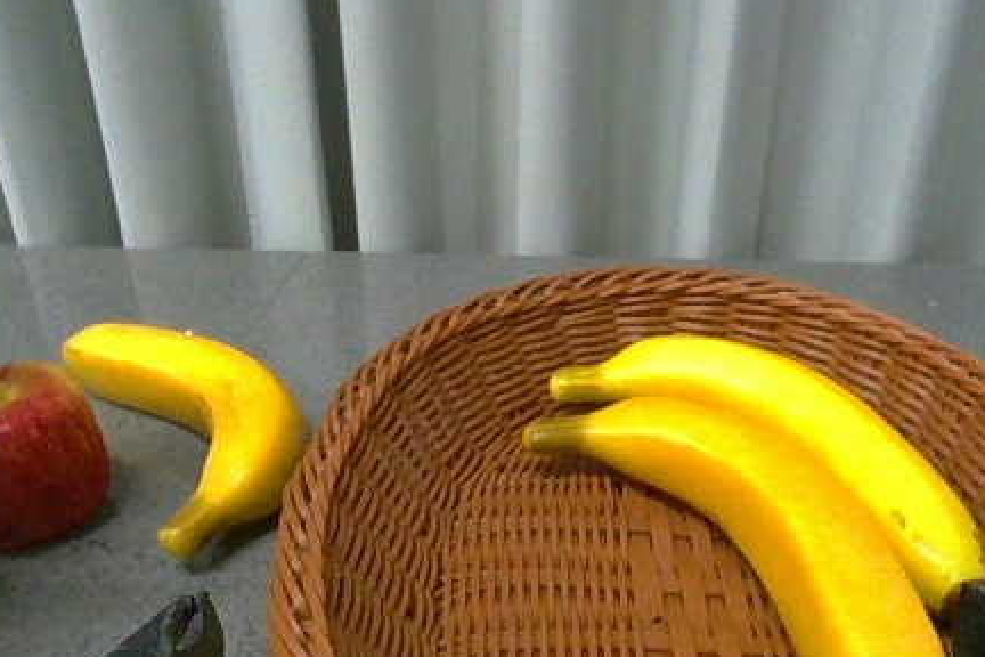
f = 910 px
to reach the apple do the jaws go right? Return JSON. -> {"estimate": false}
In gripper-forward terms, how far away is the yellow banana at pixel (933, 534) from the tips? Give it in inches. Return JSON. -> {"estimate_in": 6}
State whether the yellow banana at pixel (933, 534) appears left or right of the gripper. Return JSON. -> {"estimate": "right"}
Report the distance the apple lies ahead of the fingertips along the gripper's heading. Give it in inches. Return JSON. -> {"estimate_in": 8}
